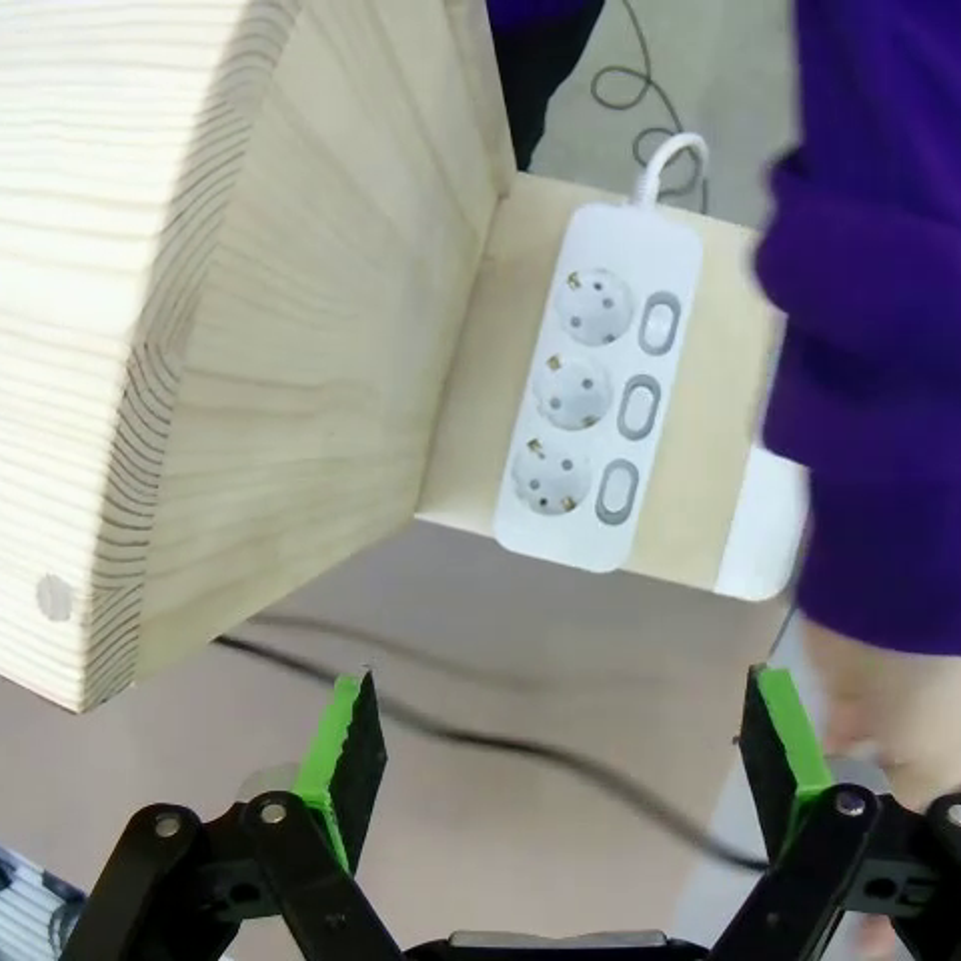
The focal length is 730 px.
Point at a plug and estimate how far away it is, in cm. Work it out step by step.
Position in the image: (553, 475)
Edges: (513, 464), (585, 495)
Apparent size = √((585 - 513)² + (495 - 464)²) = 78 px
Actual size ≈ 3.7 cm
Distance = focal length × actual size / apparent size = 730 × 3.7 / 78 = 34.6 cm
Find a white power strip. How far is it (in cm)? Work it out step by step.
Position in the image: (615, 321)
Edges: (555, 562), (648, 197)
Apparent size = √((648 - 555)² + (562 - 197)²) = 377 px
Actual size ≈ 19.0 cm
Distance = focal length × actual size / apparent size = 730 × 19.0 / 377 = 36.8 cm
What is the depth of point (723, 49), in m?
1.322
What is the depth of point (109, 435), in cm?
9.7
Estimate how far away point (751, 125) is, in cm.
133.1
